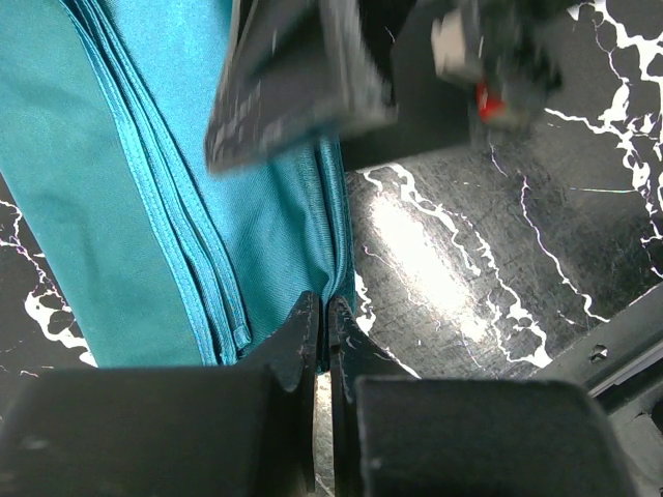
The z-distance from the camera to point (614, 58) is 189 mm.
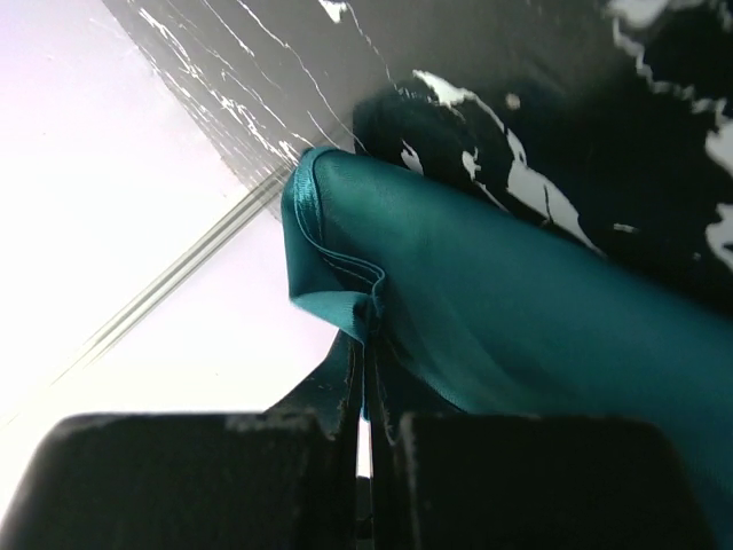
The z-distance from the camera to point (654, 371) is 78 mm.
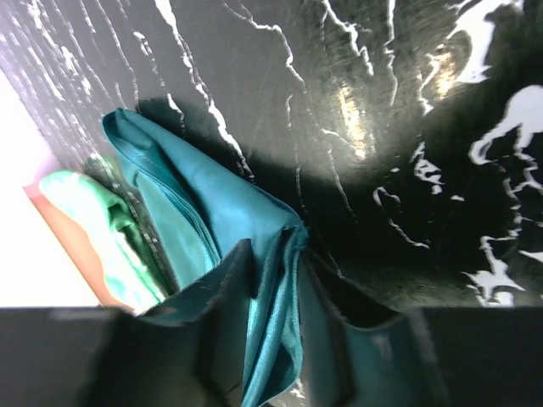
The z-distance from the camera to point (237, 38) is 114 mm.
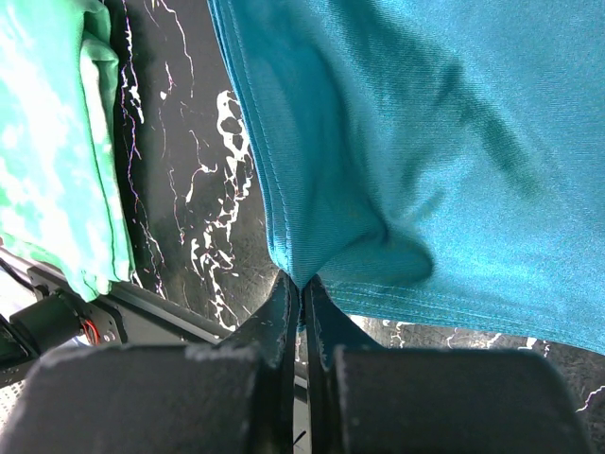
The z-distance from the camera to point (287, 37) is 154 mm.
